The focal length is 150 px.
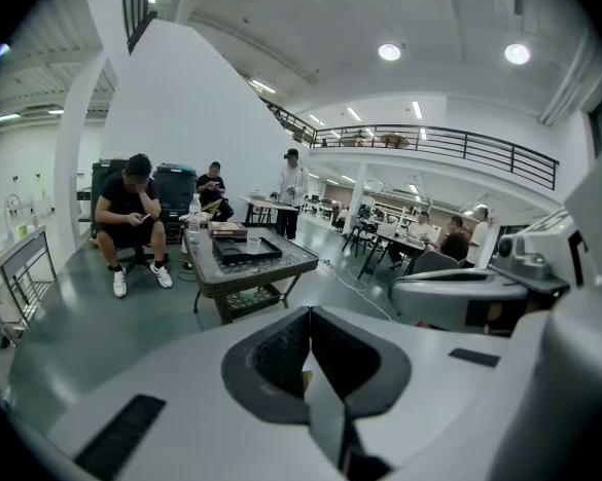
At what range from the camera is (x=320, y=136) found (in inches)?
204.82

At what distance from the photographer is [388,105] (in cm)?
362.2

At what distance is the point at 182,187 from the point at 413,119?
20.570 ft

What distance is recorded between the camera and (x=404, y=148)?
337.2 cm

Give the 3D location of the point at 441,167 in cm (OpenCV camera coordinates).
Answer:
(338.4, -173.9, 271.0)

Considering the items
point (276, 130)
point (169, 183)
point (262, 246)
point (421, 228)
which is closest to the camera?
point (262, 246)

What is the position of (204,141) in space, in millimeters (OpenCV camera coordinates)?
(-1707, -1723, 2177)

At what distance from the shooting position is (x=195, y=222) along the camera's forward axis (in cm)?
82.2

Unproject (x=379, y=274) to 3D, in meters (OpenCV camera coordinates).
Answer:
(1.340, 0.603, 2.478)

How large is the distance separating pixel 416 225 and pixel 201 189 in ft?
13.101

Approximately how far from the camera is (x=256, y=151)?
2924 millimetres

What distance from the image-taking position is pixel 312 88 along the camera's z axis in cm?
379.8

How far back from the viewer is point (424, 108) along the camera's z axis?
119.03 inches

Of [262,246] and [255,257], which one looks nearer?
[255,257]

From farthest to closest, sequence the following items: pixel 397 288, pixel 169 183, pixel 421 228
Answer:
pixel 421 228 > pixel 169 183 > pixel 397 288

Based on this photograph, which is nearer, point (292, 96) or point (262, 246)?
point (262, 246)

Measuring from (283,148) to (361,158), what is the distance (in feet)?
7.925

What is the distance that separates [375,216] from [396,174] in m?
1.662

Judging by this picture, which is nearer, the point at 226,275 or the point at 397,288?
the point at 397,288

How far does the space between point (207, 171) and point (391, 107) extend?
5757 mm

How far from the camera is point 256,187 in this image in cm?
323.2

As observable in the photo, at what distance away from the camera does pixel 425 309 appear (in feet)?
0.292

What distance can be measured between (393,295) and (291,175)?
8.091 feet
